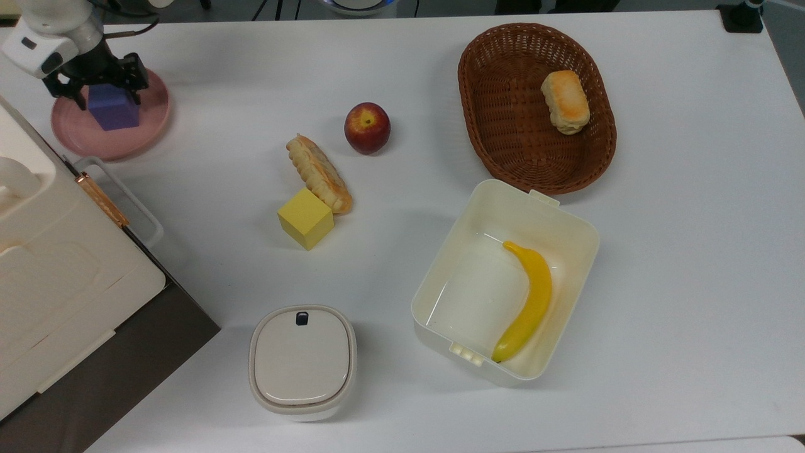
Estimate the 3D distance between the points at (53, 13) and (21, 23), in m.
0.073
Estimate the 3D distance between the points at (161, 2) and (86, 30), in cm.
12.0
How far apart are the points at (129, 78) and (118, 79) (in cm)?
2.3
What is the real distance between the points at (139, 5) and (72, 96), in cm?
26.8
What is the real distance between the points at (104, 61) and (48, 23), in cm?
11.1
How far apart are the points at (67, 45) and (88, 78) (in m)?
0.125
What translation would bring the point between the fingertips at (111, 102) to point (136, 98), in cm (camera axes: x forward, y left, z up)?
-1.1, -4.8, 0.4
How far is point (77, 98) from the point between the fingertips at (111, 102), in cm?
5.3
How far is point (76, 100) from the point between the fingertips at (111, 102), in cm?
5.4
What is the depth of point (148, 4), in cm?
72.0
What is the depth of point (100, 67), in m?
0.829
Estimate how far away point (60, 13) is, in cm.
71.6
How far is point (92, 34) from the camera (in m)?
0.771
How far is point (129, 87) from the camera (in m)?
0.910
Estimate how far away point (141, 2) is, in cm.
71.5
